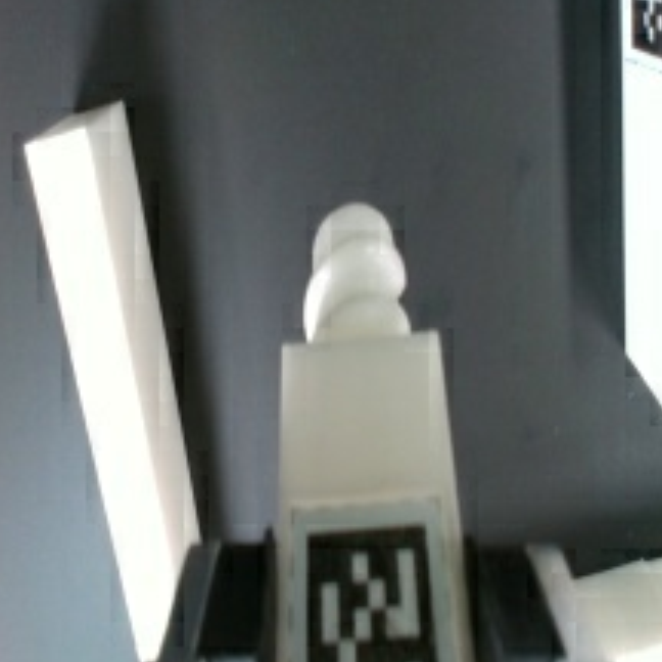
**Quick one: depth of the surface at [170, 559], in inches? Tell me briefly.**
Close to 7.6in.

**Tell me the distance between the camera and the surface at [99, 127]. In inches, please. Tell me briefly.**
About 6.4in from the camera.

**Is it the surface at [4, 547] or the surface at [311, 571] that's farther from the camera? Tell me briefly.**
Probably the surface at [4, 547].

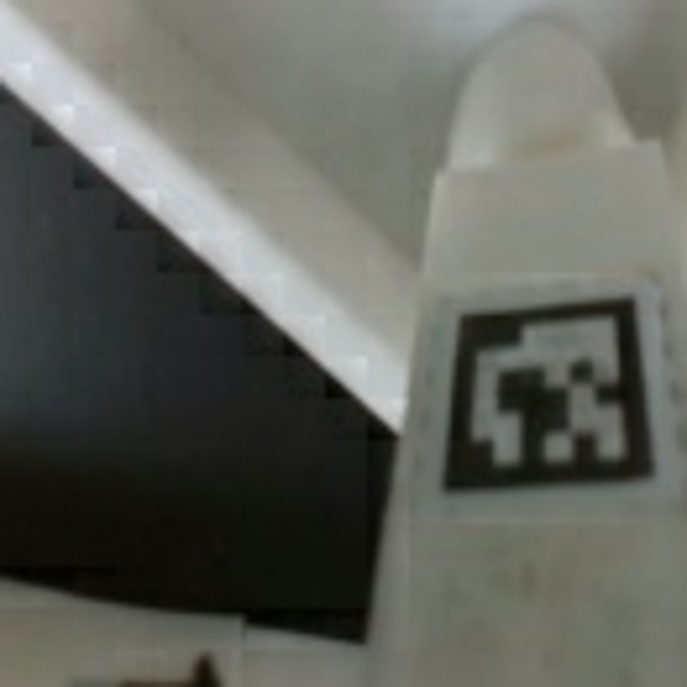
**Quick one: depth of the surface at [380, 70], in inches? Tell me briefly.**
Close to 5.8in.

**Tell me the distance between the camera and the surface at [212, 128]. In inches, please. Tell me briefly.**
About 5.7in from the camera.

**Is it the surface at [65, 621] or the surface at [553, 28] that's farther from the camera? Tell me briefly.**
Probably the surface at [65, 621].

